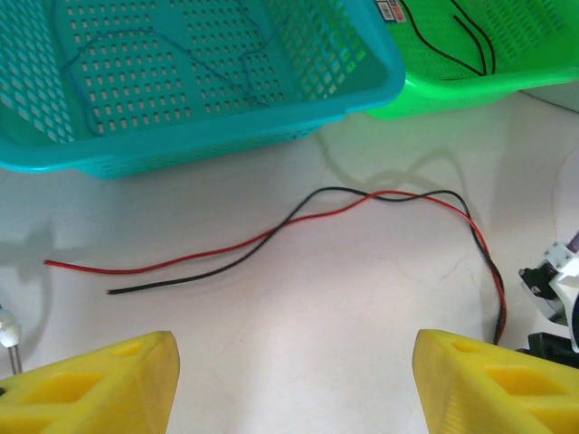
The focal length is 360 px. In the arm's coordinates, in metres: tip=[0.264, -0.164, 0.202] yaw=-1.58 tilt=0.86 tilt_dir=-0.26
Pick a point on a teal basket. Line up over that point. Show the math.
Teal basket: pixel (119, 88)
Going straight down, the gripper lands at: (226, 352)
Error right in the picture ≈ -0.104 m
Error up in the picture ≈ 0.211 m
Picture right, in the arm's axes = (cos(yaw), sin(yaw)) = (cos(-1.58), sin(-1.58)) = (-0.009, -1.000)
Picture up, in the arm's axes = (-sin(yaw), cos(yaw)) = (1.000, -0.009)
Move = error right * picture right + error up * picture up = -0.104 * (-0.009, -1.000) + 0.211 * (1.000, -0.009) = (0.212, 0.102) m
Target = tip + move = (0.264, -0.164) + (0.212, 0.102) = (0.476, -0.062) m
Distance to move = sqrt(0.212^2 + 0.102^2) = 0.235 m
Lined up to begin with (within 0.02 m)? 0.235 >= 0.02, so no
